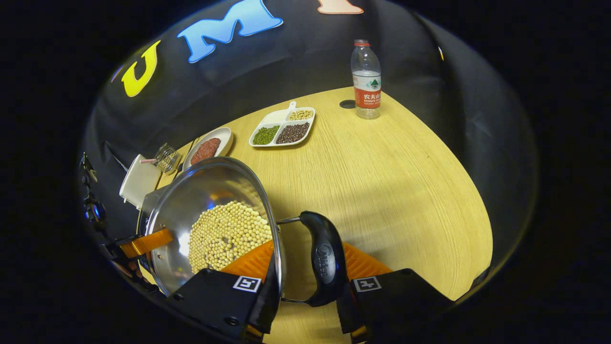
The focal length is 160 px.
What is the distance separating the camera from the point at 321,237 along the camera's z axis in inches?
3.77

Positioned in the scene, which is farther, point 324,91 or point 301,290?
point 324,91

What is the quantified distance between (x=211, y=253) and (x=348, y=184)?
24.2 centimetres

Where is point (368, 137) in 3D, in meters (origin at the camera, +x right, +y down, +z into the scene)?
(0.126, -0.087, 0.284)

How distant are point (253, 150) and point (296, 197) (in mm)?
197

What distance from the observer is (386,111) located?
0.32m

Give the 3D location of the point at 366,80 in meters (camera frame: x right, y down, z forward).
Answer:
(0.122, -0.218, 0.238)

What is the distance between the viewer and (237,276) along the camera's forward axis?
2.48 inches

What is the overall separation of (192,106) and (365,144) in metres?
0.66

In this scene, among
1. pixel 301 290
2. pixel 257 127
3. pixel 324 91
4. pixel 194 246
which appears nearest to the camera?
pixel 301 290

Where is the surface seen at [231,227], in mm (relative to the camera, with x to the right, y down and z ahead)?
(-104, 81, 182)

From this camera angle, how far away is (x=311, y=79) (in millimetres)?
439

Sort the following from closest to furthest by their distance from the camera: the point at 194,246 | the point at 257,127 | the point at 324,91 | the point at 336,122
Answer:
the point at 194,246 < the point at 336,122 < the point at 257,127 < the point at 324,91

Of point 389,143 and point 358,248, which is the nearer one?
point 358,248

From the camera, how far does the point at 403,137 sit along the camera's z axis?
26.2 cm

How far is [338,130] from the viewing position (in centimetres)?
32.0

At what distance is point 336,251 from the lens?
0.285ft

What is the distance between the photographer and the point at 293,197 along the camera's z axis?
0.25 meters

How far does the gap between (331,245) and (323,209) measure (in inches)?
5.12

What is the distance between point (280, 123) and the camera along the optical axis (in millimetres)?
367

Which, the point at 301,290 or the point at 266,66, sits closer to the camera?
the point at 301,290

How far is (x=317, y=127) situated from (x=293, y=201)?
0.21 m

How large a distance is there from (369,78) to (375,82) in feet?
0.06
